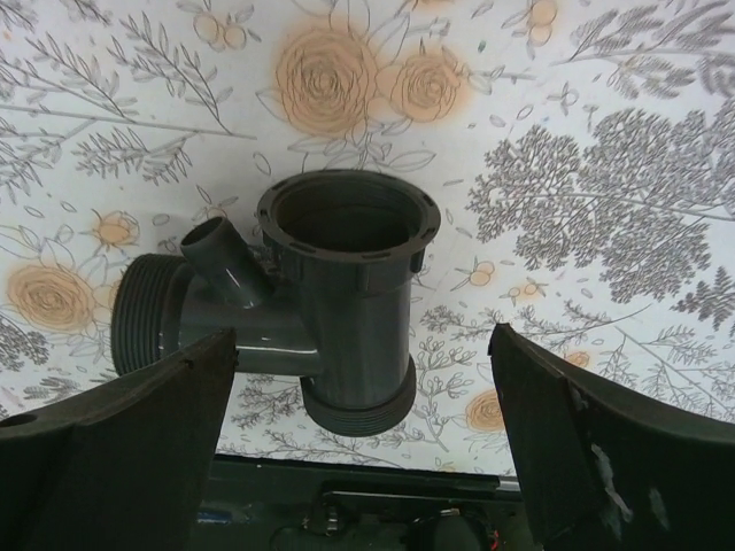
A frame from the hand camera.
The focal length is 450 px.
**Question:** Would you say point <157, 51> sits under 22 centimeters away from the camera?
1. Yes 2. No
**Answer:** 1.

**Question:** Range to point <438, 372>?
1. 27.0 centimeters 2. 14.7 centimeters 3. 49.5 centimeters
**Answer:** 1.

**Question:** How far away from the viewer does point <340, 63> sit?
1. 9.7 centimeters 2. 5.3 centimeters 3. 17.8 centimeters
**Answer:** 3.

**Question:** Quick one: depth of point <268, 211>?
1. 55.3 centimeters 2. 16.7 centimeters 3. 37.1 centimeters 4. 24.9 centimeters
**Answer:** 2.

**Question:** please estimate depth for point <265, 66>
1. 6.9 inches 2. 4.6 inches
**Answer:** 1.

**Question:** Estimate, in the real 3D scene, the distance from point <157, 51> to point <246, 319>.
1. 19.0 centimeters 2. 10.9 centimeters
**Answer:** 2.

